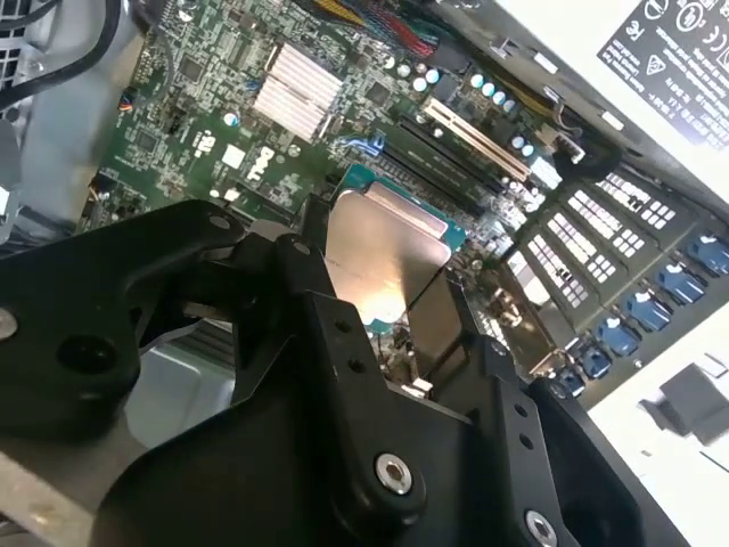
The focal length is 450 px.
Can you tell how far the cpu near [383, 256] is from the camera? [cm] A rough figure will do. Tell me briefly.
About 14 centimetres from the camera.
Let me know the depth of pixel [466, 458]. [cm] A rough figure will do. Tell me briefly.
Estimated at 8 centimetres.
Is it the case that pixel [284, 446] lies farther from the camera than pixel [514, 408]?
no
Depth to pixel [244, 188], please. [cm] A rough figure will do. Tell me briefly.
Maybe 32 centimetres.
